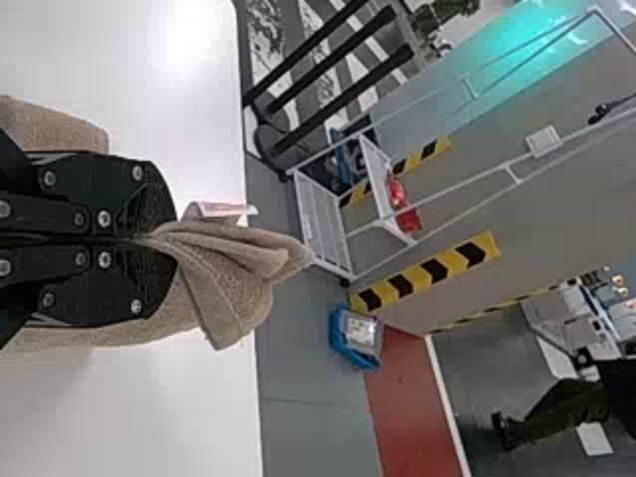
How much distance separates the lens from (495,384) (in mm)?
3704

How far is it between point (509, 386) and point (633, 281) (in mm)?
9541

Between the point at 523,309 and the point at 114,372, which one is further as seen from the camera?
the point at 523,309

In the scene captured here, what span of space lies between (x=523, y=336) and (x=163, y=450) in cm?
581.5

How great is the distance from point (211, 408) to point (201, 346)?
56mm

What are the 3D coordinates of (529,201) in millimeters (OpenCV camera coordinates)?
(911, -158, 1836)

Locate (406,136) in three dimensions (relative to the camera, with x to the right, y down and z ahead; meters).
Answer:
(0.500, -0.578, 2.428)

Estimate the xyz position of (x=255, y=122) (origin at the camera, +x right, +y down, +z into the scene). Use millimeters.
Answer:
(-337, -627, 2327)

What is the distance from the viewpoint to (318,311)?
6.762 ft

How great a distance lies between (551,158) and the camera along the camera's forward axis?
1.847 meters

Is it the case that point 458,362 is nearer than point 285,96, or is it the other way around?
point 285,96

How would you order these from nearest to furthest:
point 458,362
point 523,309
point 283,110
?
point 283,110
point 458,362
point 523,309

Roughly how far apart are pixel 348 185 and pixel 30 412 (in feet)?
8.010

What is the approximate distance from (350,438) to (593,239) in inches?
55.92

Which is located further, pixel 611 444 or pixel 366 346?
pixel 611 444

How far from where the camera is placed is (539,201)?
1813 millimetres

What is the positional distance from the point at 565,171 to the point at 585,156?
0.095 meters

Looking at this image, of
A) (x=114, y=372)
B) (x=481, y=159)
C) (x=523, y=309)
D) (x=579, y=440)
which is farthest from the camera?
(x=523, y=309)

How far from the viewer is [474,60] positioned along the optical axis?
7.573 feet

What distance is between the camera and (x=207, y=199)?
1.657ft

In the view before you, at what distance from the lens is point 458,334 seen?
3.492 m

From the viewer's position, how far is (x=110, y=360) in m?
0.335

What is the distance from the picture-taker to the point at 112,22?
521 millimetres
